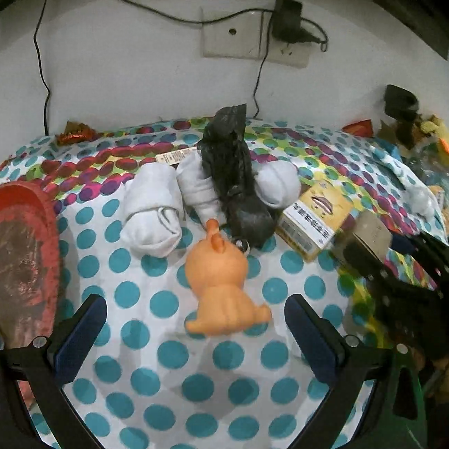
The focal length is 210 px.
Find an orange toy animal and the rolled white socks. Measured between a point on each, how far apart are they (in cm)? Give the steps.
Orange toy animal: at (221, 280), depth ≈ 13.8 cm
Rolled white socks: at (155, 218), depth ≈ 16.5 cm
Offset across the image ≈ 6.5 cm
Depth offset = 16.5 - 13.8 = 2.7 cm
Distance = √(offset across the image² + depth offset²) = √(6.5² + 2.7²) = 7.0 cm
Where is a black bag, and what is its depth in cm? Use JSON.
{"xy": [235, 173], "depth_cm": 17.0}
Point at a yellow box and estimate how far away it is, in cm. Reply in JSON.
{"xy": [317, 218], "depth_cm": 17.7}
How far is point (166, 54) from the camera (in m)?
0.223
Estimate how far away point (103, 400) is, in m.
0.122
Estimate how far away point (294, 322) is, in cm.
9.3
